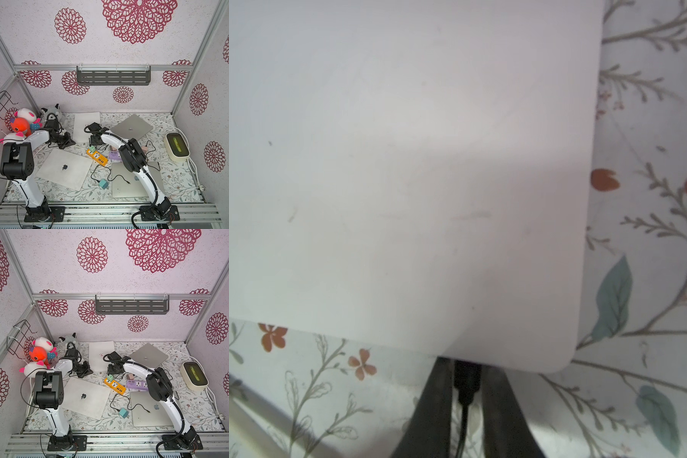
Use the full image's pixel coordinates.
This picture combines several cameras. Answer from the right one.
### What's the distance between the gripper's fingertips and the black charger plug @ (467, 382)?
0.004 metres

